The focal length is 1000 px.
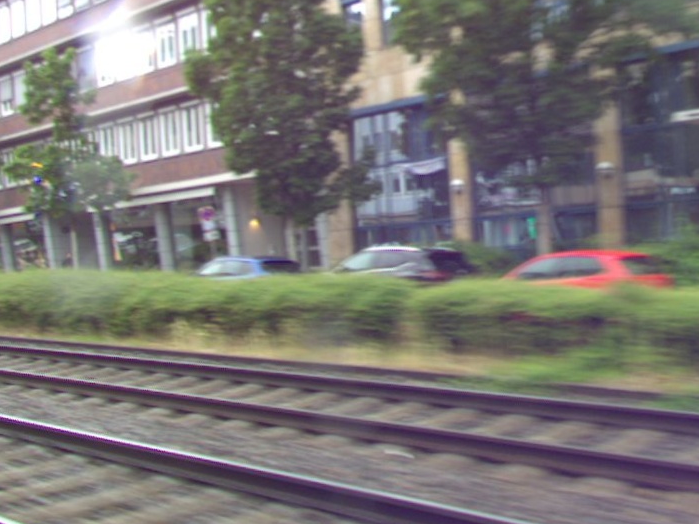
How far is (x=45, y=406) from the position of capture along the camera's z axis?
1043 centimetres

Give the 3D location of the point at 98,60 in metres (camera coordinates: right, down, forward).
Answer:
(-9.82, -7.84, 41.72)

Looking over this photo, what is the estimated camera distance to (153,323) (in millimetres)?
16181

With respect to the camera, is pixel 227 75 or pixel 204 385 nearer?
pixel 204 385

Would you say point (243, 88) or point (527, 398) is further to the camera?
point (243, 88)

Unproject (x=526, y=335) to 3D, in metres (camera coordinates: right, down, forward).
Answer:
(1.94, 0.78, 10.72)

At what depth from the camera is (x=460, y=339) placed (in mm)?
11634

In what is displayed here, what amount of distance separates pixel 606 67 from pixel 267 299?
12.6m

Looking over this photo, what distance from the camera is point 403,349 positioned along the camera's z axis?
40.5 ft

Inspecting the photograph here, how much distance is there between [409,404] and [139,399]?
2854 millimetres

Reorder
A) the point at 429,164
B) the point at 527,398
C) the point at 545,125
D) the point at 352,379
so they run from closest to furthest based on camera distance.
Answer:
the point at 527,398, the point at 352,379, the point at 545,125, the point at 429,164

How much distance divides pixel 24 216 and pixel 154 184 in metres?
11.0

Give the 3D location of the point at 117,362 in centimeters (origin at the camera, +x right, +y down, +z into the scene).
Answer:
(-304, 130, 1398)

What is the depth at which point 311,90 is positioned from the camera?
26000 millimetres

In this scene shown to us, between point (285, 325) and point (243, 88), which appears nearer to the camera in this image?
point (285, 325)

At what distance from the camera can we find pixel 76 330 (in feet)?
58.3

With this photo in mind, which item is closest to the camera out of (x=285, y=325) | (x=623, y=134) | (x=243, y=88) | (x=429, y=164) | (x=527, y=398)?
(x=527, y=398)

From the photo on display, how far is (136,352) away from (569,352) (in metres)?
7.18

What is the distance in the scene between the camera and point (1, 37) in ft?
158

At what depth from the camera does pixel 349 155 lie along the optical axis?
99.6 feet

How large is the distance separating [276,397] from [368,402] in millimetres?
1261

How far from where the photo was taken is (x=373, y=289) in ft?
41.9

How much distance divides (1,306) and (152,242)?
20.5 metres
